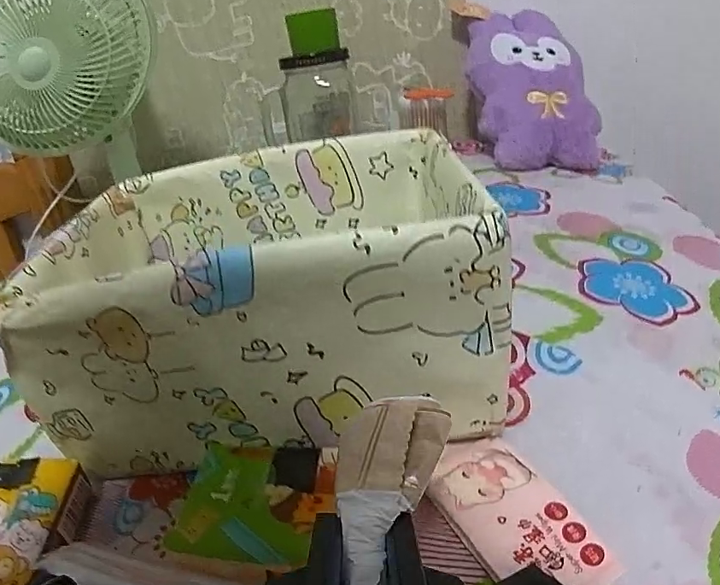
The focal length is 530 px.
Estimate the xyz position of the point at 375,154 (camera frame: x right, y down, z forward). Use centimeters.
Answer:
(0.9, -8.0, 29.4)

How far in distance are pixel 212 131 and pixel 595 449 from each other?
62.1cm

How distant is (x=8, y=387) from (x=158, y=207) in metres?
0.165

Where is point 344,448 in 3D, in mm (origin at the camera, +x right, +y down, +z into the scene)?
(-4, 39, 128)

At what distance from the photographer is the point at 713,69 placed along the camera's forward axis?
58.5cm

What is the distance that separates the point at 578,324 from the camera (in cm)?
27.7

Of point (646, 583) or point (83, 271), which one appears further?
point (83, 271)

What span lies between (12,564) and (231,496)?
0.096 metres

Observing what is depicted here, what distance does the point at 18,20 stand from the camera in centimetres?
37.0

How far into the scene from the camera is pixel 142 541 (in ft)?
0.604

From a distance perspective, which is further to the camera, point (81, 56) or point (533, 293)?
point (81, 56)

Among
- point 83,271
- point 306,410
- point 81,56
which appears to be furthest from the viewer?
point 81,56

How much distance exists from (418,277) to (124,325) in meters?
0.099

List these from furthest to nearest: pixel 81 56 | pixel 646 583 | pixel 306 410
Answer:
pixel 81 56
pixel 306 410
pixel 646 583

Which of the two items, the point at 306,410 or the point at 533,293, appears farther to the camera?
the point at 533,293

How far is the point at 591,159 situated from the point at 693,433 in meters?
0.395

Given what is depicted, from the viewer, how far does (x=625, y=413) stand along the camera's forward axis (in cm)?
21.3

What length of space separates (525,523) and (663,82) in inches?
27.22

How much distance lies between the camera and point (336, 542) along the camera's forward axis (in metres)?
0.099

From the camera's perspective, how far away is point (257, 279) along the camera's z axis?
0.163m

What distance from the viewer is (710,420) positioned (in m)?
0.200

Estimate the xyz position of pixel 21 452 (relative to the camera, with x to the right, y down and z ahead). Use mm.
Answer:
(-191, 80, 242)

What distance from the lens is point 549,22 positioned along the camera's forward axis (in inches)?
21.93
